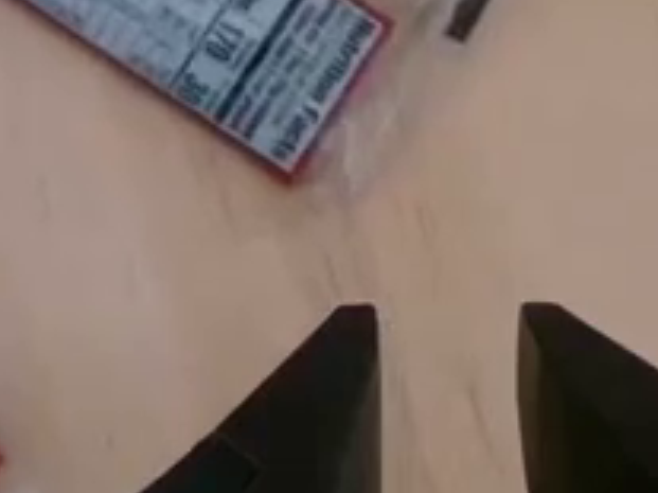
farther one between the spot at pixel (548,341) and the spot at pixel (128,291) - the spot at pixel (128,291)
lens-to-spot at pixel (281,49) distance - 23.3cm
the spot at pixel (332,364) depth estimate - 9.0cm
